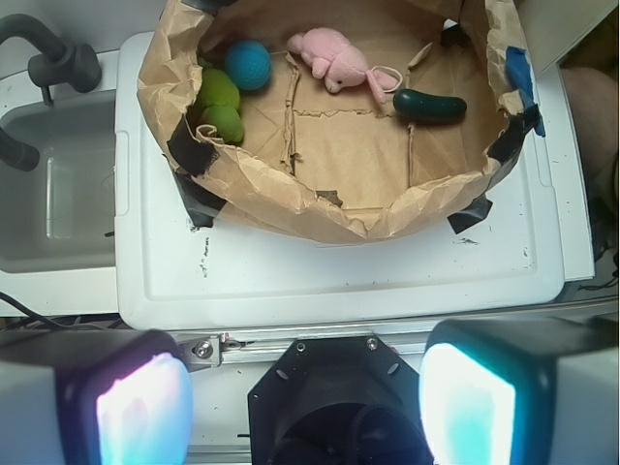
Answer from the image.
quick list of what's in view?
Paper container, pink plush, blue ball, green round items, dark green cucumber-like item, sink, faucet, white lid, black tape, gripper.
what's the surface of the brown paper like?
It's creased and wrinkled, with a ragged look along the rim.
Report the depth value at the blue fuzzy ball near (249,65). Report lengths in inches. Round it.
Around 11 inches
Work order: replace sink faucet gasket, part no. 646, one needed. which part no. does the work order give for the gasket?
646
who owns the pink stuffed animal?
Can't tell from the photo.
